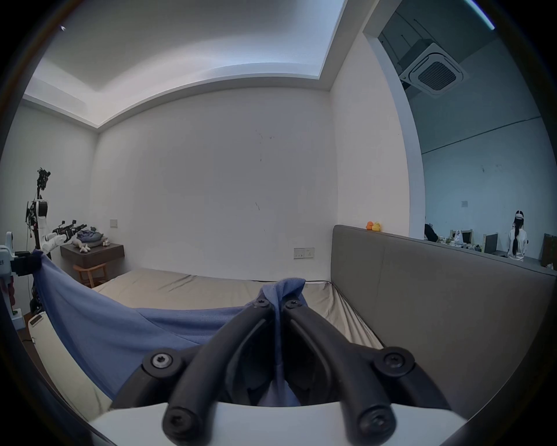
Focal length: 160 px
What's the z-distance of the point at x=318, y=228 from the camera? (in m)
Its depth is about 1.368 m.
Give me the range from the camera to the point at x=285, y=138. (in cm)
The depth is 132.2 cm.
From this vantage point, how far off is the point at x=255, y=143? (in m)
That's 1.319 m.
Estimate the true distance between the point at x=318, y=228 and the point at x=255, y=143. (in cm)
roughly 91.7 cm
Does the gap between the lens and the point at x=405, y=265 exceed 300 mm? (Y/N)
Y
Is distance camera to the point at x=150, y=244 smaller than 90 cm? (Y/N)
N
